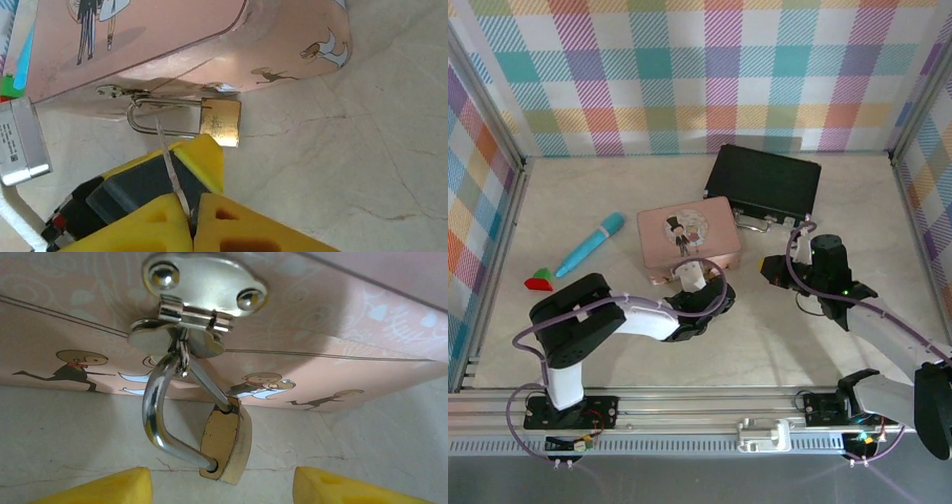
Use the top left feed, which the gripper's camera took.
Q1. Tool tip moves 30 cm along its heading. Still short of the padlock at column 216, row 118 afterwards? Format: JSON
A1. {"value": false}

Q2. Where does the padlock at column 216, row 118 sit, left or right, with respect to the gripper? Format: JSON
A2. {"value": "right"}

